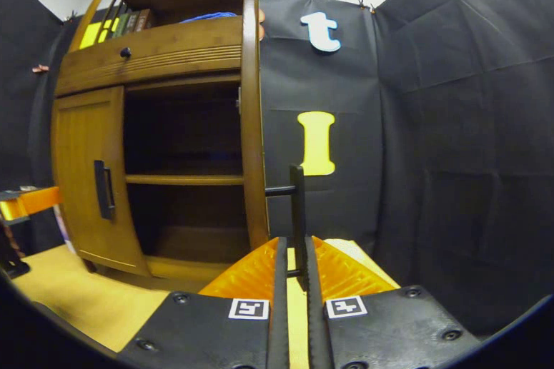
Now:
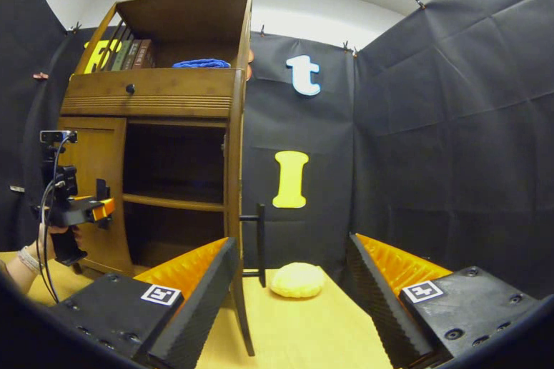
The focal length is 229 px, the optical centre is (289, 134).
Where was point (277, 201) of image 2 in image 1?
[303, 168]
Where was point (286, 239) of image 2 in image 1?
[317, 212]
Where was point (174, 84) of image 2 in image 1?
[175, 40]
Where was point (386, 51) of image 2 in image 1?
[406, 4]
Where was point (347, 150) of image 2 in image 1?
[375, 110]
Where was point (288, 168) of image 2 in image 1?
[313, 131]
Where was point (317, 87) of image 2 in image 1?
[336, 43]
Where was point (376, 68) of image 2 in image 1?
[397, 22]
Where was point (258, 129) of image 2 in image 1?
[277, 90]
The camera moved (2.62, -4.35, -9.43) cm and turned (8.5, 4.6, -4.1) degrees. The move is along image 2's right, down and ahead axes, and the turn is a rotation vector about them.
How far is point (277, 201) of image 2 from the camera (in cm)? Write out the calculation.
Same point in image 1: (303, 168)
Lens distortion: too large to triangulate
Depth by eye ≈ 107.0 cm
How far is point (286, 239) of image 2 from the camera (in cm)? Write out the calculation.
Same point in image 1: (317, 212)
Lens distortion: too large to triangulate
Depth by eye ≈ 104.4 cm
